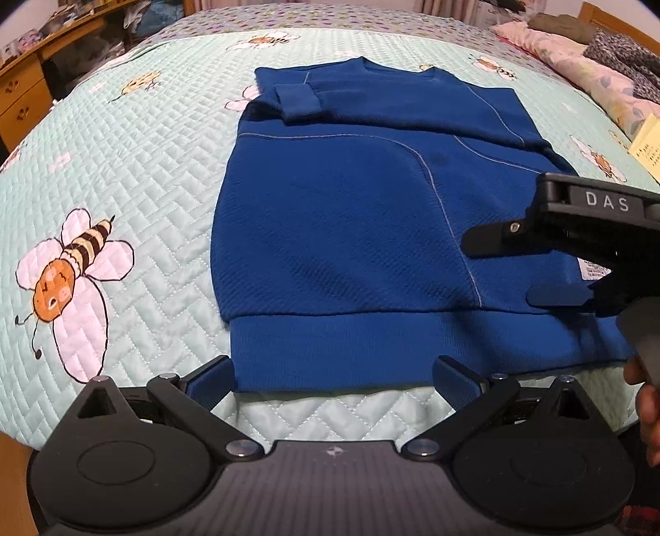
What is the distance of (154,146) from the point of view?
299mm

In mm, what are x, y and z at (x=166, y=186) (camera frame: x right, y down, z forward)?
(-164, -97, 260)

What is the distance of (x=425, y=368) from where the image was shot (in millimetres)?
178

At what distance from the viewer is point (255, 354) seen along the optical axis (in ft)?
0.580

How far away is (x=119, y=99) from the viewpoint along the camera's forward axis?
39.5 centimetres

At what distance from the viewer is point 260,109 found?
12.48 inches

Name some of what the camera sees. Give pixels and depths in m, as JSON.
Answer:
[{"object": "deep blue knit sweatshirt", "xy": [342, 231], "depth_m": 0.228}, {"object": "pale mint quilted bedspread", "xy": [136, 173], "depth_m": 0.273}]

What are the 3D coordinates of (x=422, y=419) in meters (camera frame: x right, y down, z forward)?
(0.053, 0.079, 0.164)

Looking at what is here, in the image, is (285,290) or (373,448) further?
(285,290)

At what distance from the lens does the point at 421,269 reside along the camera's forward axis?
0.213 m

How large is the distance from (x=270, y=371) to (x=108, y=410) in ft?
0.344

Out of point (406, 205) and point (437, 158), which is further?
point (437, 158)

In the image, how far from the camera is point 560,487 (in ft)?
0.121

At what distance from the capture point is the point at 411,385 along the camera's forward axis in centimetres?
17.5

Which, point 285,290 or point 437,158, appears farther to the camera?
point 437,158

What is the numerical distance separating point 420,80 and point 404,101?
121 millimetres

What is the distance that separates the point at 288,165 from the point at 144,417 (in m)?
0.241

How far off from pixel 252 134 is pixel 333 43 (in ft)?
1.518
